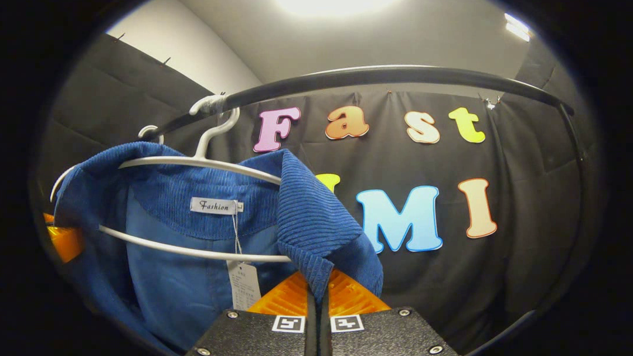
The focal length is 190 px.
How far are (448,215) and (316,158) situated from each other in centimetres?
66.2

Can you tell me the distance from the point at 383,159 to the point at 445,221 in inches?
16.25

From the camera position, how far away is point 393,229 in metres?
0.682

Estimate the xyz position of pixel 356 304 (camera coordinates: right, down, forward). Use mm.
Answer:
(22, 77, 80)

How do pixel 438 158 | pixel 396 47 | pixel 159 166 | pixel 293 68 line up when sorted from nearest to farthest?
1. pixel 159 166
2. pixel 438 158
3. pixel 396 47
4. pixel 293 68

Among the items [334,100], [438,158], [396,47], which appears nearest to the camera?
[438,158]

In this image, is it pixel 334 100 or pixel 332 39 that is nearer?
pixel 334 100

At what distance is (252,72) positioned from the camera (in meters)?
2.159

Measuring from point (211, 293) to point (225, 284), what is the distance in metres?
0.024

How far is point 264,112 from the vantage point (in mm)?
1108

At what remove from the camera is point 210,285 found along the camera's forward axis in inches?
5.74

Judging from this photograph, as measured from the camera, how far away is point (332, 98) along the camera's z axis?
3.386 ft

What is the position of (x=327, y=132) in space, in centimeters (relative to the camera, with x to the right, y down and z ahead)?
(5.9, -26.9, 94.6)

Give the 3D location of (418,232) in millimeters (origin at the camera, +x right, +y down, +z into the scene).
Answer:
(405, 241, 646)

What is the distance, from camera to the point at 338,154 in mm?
880

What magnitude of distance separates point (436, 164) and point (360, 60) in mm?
1948

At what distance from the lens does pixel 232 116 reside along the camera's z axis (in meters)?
0.179

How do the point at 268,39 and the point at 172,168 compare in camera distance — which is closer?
the point at 172,168

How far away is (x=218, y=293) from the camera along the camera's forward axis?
14.6 centimetres

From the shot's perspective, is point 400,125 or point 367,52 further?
point 367,52

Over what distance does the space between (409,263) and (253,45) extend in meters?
2.657

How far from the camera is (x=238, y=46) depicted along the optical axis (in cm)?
162.3

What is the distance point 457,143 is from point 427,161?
0.717 ft
